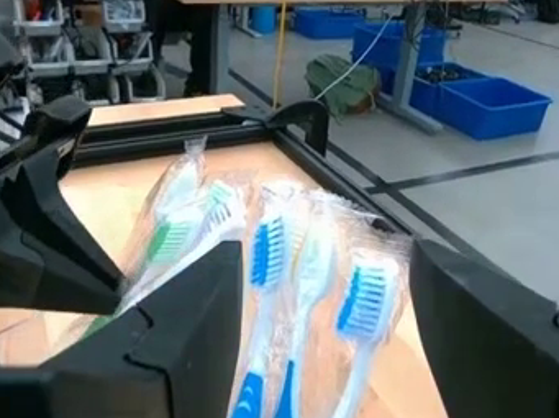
Give me the fingertip distance to the blue brushes at 269,253.

8.7 centimetres

